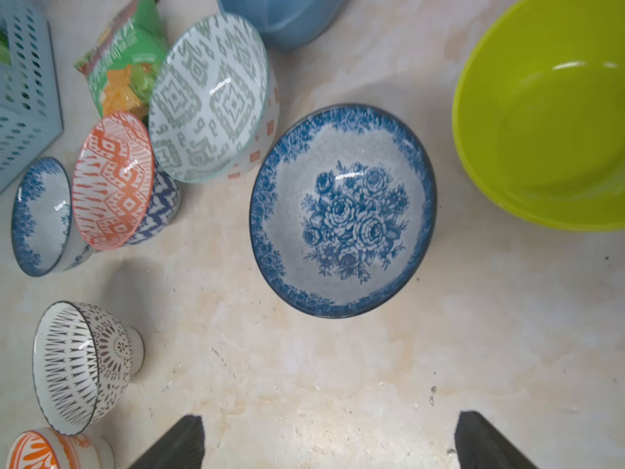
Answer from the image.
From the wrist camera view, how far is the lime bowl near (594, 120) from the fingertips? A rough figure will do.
20 cm.
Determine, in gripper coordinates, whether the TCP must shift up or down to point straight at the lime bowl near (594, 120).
Up.
